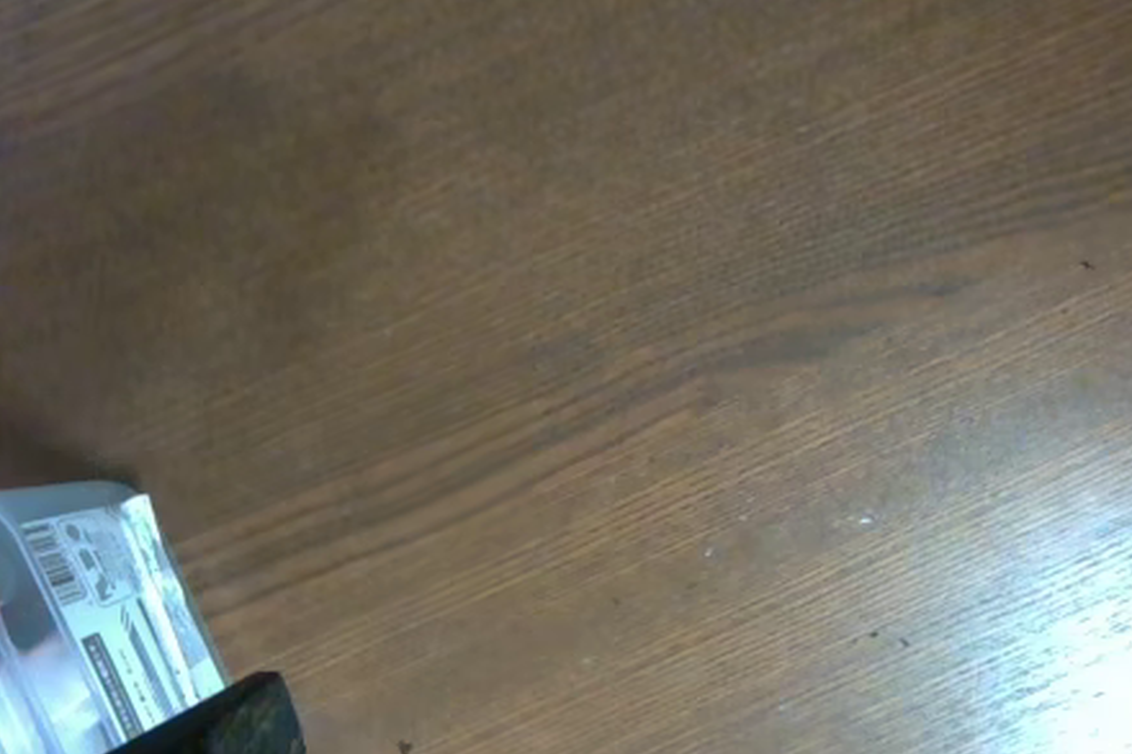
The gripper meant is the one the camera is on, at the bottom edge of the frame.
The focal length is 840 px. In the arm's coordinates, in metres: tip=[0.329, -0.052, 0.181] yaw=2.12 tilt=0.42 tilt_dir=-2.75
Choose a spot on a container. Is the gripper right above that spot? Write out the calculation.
Container: pixel (70, 660)
Going straight down, the gripper lands at: (653, 510)
Offset right in the image: about -0.147 m
Offset up in the image: about -0.029 m
Image right, in the arm's axes = (cos(yaw), sin(yaw)) = (cos(2.12), sin(2.12)) = (-0.522, 0.853)
Image up, in the arm's axes = (-sin(yaw), cos(yaw)) = (-0.853, -0.522)
Move = offset right * image right + offset up * image up = -0.147 * (-0.522, 0.853) + (-0.029) * (-0.853, -0.522) = (0.101, -0.110) m
New position = tip + move = (0.329, -0.052) + (0.101, -0.110) = (0.430, -0.162) m
Distance to move = sqrt(0.101^2 + (-0.110)^2) = 0.149 m
Lined up (within 0.02 m)? 0.149 >= 0.02, so no
